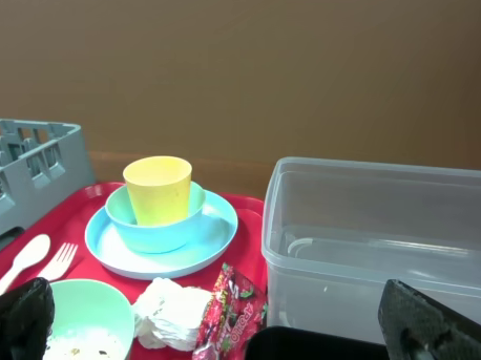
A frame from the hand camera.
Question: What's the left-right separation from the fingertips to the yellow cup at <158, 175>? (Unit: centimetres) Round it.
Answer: Left by 7 cm.

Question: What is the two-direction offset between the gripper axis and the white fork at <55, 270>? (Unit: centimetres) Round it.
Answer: Left by 18 cm, down by 18 cm.

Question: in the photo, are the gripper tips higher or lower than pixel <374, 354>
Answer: Higher.

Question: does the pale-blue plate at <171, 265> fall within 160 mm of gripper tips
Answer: Nope.

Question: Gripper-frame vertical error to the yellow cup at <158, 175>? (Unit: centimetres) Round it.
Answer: Down by 9 cm.

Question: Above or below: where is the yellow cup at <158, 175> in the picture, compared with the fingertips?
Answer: Above.

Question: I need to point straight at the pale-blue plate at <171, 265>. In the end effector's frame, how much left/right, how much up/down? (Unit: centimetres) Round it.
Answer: Left by 5 cm, down by 18 cm.

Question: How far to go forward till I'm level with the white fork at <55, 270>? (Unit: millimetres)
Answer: 217 mm.

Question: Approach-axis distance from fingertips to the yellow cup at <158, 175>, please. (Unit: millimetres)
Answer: 276 mm.

